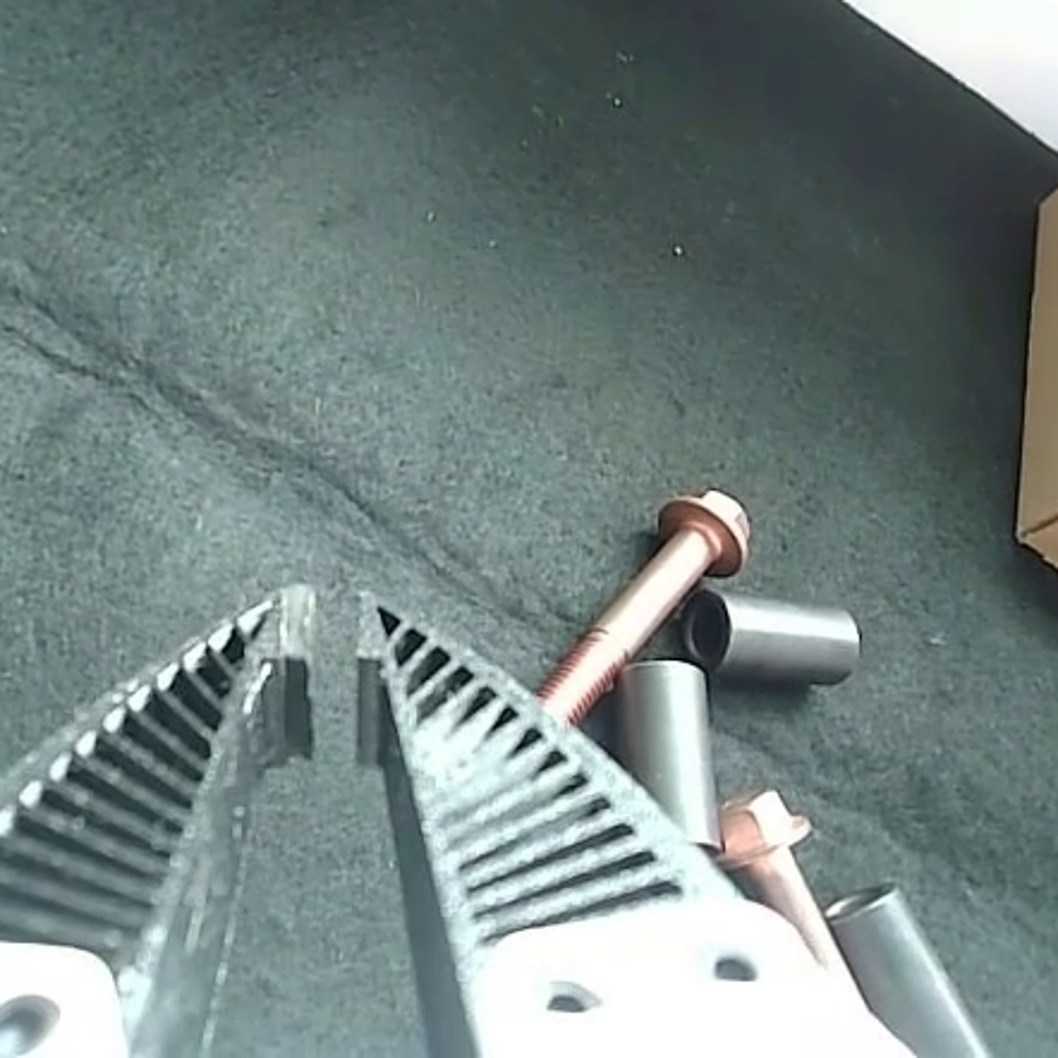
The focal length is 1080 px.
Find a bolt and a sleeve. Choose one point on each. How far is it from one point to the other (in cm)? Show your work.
Bolt: at (642, 606), depth ≈ 20.5 cm
Sleeve: at (779, 637), depth ≈ 20.8 cm
Difference in the image plane ≈ 2.7 cm
Depth difference = 20.8 − 20.5 = 0.3 cm
Distance = √(difference in the image plane² + depth difference²) = √(2.7² + 0.3²) = 2.7 cm
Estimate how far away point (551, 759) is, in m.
0.10
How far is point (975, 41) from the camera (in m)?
0.36
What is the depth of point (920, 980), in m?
0.19
